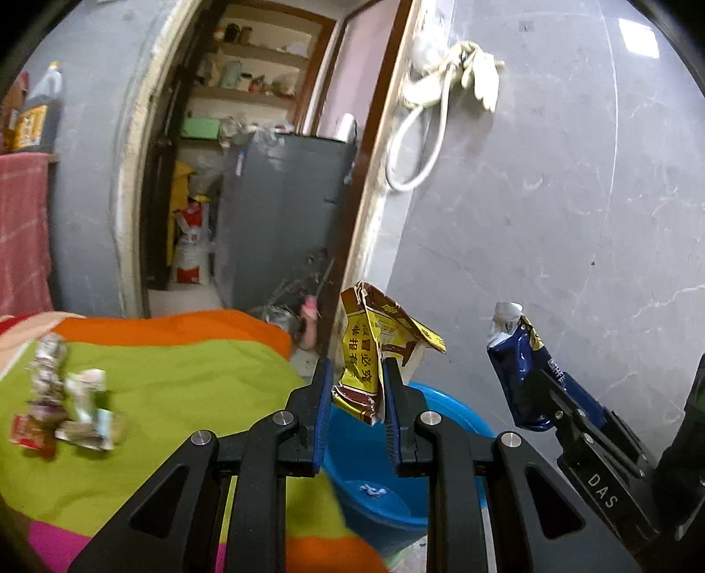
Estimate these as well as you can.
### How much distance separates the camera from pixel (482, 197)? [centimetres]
It's 62 centimetres away.

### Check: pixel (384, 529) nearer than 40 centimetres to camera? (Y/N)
Y

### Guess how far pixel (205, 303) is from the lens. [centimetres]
Its depth is about 126 centimetres.

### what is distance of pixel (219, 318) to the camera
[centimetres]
Depth: 31 centimetres.

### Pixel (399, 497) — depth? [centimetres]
It's 45 centimetres away.

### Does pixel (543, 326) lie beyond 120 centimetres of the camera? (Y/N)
N

